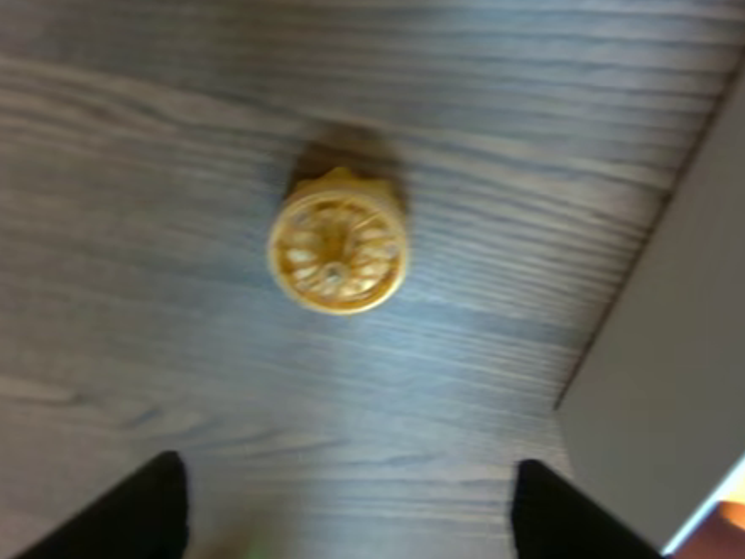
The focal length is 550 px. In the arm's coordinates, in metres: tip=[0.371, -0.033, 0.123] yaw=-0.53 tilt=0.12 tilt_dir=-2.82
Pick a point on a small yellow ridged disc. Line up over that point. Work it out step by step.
Small yellow ridged disc: pixel (338, 238)
Where the gripper would land: (376, 218)
Offset right in the image ~ -0.012 m
Offset up in the image ~ -0.008 m
Image right, in the arm's axes = (cos(yaw), sin(yaw)) = (cos(-0.53), sin(-0.53)) = (0.863, -0.506)
Image up, in the arm's axes = (-sin(yaw), cos(yaw)) = (0.506, 0.863)
Move = offset right * image right + offset up * image up = -0.012 * (0.863, -0.506) + (-0.008) * (0.506, 0.863) = (-0.014, -0.001) m
Target = tip + move = (0.371, -0.033) + (-0.014, -0.001) = (0.357, -0.034) m
Distance to move = sqrt((-0.014)**2 + (-0.001)**2) = 0.014 m
Lined up before moving (within 0.02 m)? 0.014 < 0.02, so yes
